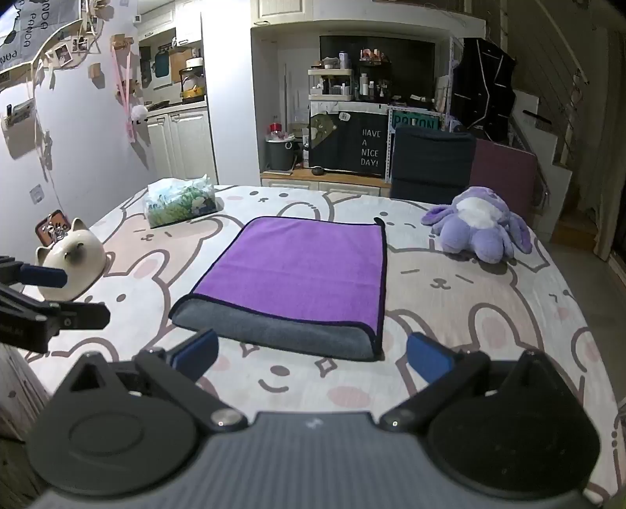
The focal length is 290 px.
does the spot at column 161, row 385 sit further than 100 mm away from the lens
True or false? False.
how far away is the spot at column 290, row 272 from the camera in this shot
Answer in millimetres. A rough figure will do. 481 mm.
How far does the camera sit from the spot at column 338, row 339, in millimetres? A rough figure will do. 353 mm.
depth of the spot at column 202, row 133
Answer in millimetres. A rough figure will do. 2292 mm.
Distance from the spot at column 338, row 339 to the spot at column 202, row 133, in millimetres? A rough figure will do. 2479 mm.
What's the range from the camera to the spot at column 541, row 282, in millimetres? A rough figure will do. 442 mm.
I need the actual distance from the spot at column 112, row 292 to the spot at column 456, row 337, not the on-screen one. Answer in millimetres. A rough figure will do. 578 mm.
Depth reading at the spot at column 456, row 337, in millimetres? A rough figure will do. 361 mm.
